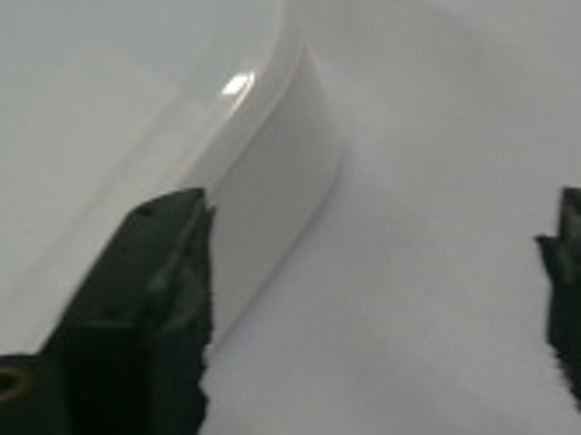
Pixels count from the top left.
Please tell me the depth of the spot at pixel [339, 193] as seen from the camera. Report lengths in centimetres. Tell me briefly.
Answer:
Somewhere near 19.9 cm.
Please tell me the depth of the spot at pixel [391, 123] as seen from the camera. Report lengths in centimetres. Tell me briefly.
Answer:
Somewhere near 20.2 cm.
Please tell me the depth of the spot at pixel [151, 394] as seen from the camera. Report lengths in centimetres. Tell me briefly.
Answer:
Somewhere near 7.3 cm.
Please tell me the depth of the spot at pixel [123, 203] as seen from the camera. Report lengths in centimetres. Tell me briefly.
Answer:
Somewhere near 14.0 cm.
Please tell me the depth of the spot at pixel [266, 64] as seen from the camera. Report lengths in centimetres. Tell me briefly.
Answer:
Somewhere near 14.1 cm.
